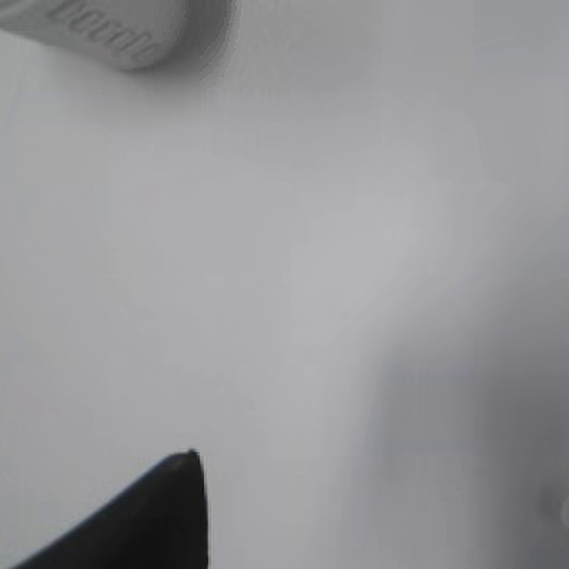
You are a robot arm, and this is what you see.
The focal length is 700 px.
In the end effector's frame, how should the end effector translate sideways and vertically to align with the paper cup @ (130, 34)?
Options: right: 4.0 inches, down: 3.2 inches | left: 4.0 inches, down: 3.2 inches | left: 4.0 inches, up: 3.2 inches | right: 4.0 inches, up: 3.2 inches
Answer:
left: 4.0 inches, up: 3.2 inches
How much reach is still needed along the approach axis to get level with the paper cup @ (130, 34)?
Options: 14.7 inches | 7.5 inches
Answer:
7.5 inches
